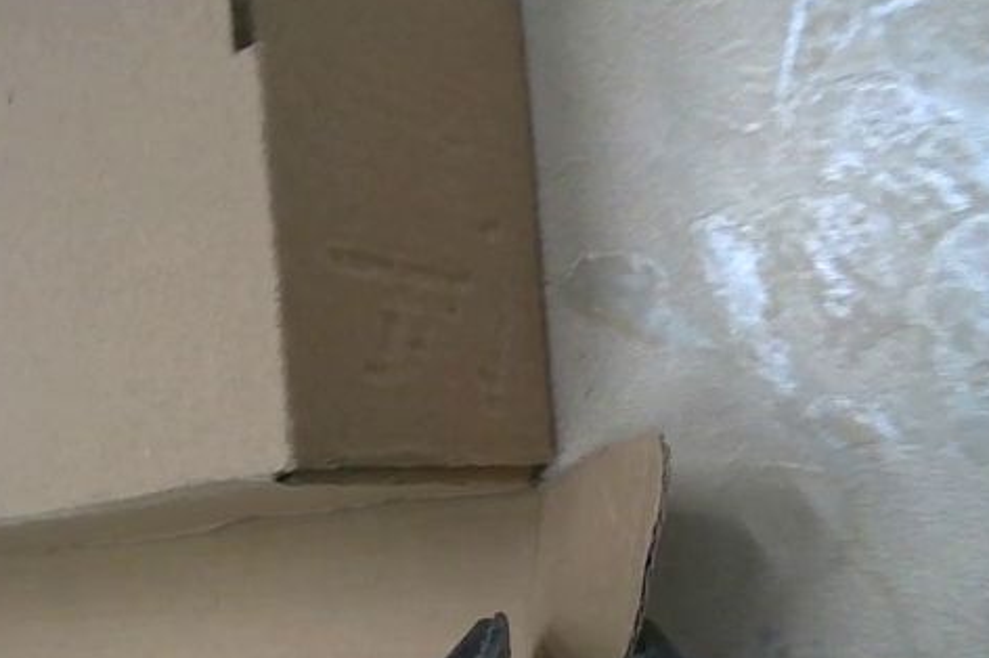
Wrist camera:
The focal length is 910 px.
Distance, please: fingertips to the box located at (133, 443). Give it in cm. Roughly is fine. Just the number. -> 7
